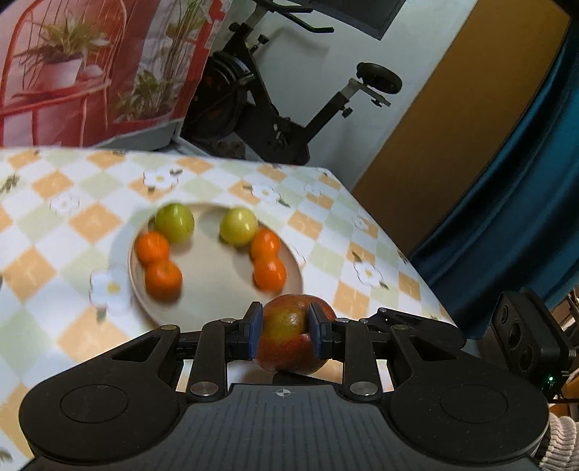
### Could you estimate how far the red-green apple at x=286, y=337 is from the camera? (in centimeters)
approx. 15.4 centimeters

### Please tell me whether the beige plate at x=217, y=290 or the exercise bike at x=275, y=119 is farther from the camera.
the exercise bike

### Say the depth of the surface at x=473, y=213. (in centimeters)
approx. 73.2 centimeters

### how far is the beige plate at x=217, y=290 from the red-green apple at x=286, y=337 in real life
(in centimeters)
approx. 14.9 centimeters

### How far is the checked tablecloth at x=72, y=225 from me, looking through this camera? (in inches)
approx. 9.8 inches

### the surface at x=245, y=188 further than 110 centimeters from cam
no

